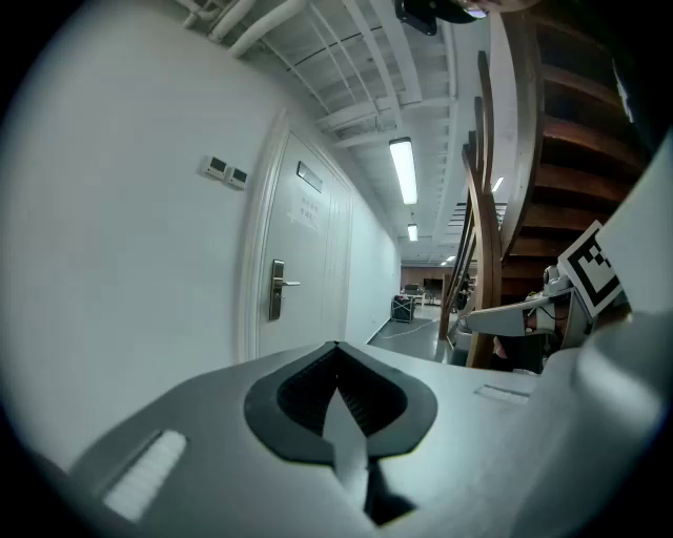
Between the surface at x=364, y=123 and the surface at x=411, y=241, the lens is nearest to the surface at x=364, y=123.
Measured from the camera, the surface at x=373, y=146 sits behind the surface at x=281, y=150 by 0.74 m.
The depth of the surface at x=424, y=189 is 2.21 m.
The camera is separated from the surface at x=199, y=342 by 0.46 m.
Judging by eye, the surface at x=439, y=152 is 1.43 m from the camera.
Straight-line distance, the surface at x=199, y=342 to the surface at x=439, y=152: 2.56 m.
